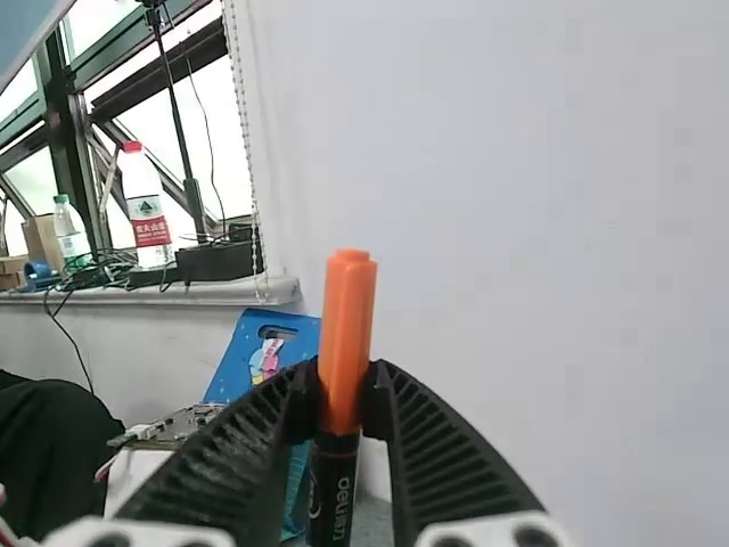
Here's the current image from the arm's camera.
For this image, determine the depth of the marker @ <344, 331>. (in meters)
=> 0.125 m
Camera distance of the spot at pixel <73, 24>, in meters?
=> 1.469 m
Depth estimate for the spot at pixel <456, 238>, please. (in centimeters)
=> 51.0 cm
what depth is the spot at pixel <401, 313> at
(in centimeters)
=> 57.0 cm
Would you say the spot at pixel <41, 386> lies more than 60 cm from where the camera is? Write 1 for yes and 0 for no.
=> 1
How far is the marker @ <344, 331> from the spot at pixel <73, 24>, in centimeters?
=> 175.3 cm
